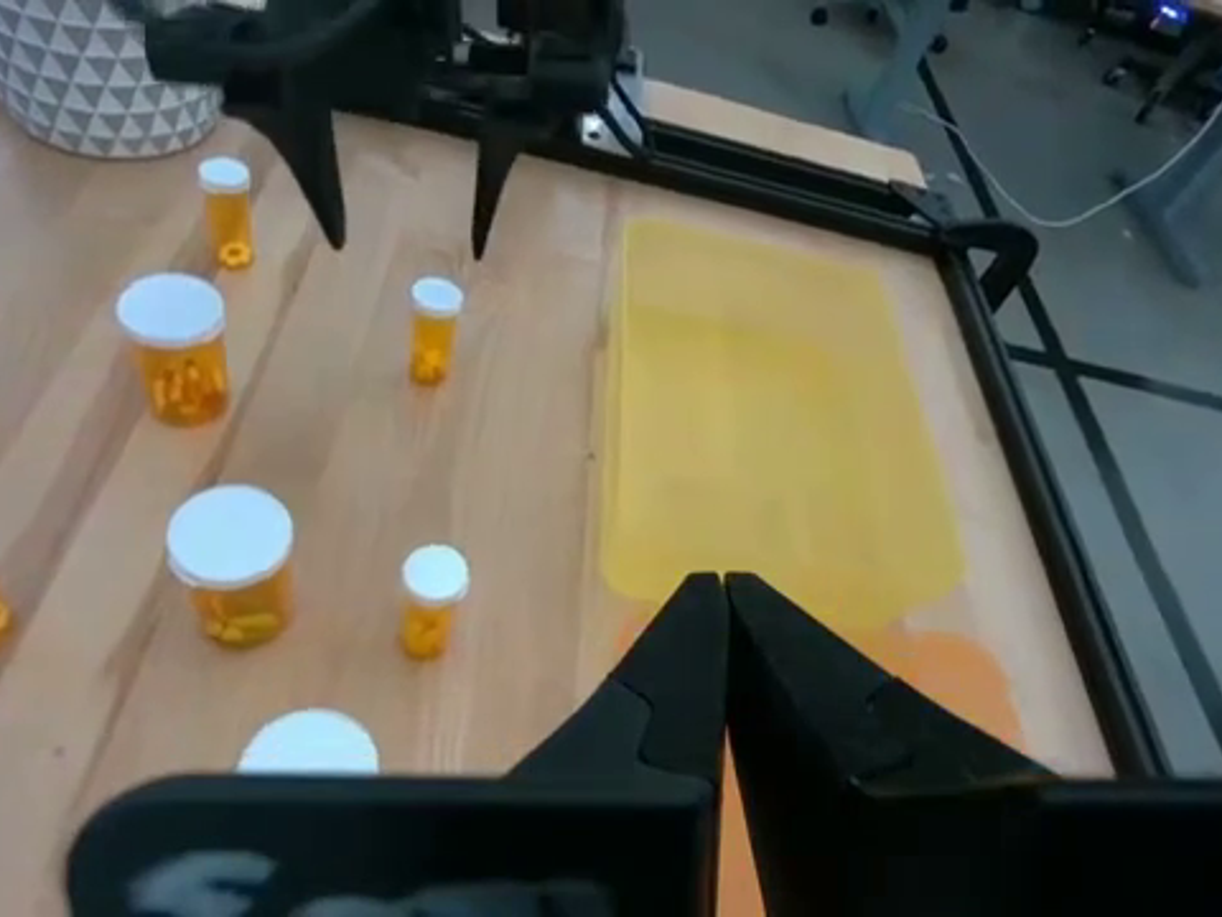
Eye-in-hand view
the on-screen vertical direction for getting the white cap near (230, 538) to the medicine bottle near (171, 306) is up
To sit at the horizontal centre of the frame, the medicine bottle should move right.
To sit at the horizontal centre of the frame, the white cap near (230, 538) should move right.
